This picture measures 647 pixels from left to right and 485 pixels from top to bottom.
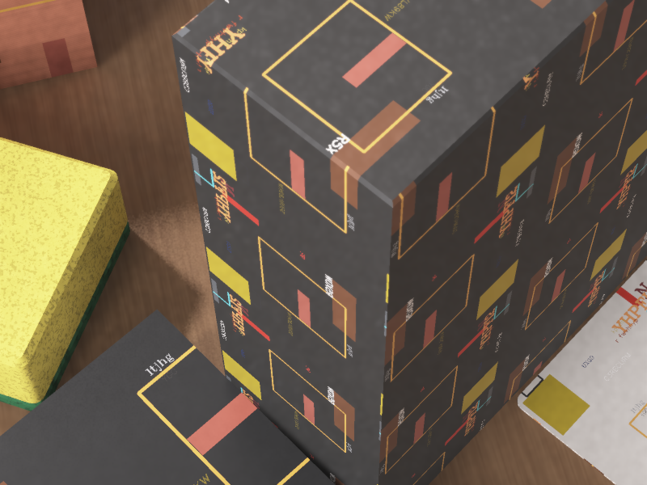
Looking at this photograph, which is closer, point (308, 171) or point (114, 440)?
point (308, 171)

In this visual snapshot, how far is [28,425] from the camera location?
452 mm

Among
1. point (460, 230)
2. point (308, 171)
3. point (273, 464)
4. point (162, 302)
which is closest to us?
point (308, 171)

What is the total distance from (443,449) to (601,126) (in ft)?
0.41

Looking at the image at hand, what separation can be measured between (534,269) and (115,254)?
15.9 cm

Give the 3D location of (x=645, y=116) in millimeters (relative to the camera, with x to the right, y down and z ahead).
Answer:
(83, -32, 398)

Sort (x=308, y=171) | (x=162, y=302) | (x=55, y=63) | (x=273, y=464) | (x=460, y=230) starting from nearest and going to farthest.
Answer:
1. (x=308, y=171)
2. (x=460, y=230)
3. (x=273, y=464)
4. (x=162, y=302)
5. (x=55, y=63)

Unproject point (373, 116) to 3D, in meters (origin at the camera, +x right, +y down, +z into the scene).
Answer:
(0.010, -0.025, 0.305)

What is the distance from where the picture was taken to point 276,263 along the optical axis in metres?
0.36

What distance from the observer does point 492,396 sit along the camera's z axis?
0.46 meters

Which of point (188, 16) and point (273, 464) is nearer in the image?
point (273, 464)

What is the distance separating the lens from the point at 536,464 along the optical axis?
474mm

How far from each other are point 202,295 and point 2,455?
0.295 ft

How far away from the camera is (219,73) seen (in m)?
0.31

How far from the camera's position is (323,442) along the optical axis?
43.2 centimetres

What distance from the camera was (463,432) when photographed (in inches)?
18.17

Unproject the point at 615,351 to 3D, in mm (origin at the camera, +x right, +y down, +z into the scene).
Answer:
(93, 35, 492)

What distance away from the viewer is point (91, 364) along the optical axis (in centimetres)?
46.2

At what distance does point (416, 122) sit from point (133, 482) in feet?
0.60

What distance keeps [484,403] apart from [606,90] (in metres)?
0.13

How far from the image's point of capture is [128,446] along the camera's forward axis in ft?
1.47

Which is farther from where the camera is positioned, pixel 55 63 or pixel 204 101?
pixel 55 63

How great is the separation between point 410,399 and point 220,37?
12.0 cm
